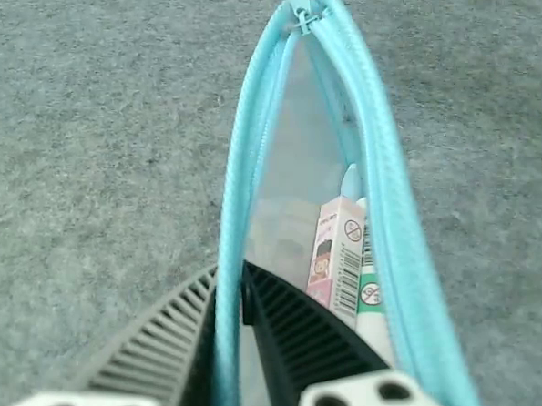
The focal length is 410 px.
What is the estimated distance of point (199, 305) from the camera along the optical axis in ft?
0.36

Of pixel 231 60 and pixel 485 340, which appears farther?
pixel 231 60

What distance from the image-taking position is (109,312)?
0.640 ft

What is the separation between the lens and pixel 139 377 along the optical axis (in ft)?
0.27

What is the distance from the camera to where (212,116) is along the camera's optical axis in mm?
264

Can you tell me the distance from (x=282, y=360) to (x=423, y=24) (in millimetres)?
300

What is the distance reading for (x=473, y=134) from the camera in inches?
9.85

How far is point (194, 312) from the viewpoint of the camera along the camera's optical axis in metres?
0.11

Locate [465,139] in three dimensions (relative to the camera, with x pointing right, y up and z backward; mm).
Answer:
(118, 38, -248)

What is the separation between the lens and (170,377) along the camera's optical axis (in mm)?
83

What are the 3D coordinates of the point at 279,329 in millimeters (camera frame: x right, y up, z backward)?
(2, -31, -99)

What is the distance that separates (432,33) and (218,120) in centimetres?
17.4

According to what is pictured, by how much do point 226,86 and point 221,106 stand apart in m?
0.02

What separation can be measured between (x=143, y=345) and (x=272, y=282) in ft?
0.14

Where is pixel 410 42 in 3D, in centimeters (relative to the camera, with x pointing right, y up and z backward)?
(10.2, 11.7, -30.2)

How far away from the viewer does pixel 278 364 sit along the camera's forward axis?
0.09m

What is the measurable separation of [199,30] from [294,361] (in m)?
0.29

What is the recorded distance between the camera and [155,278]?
0.665ft

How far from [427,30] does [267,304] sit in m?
0.28
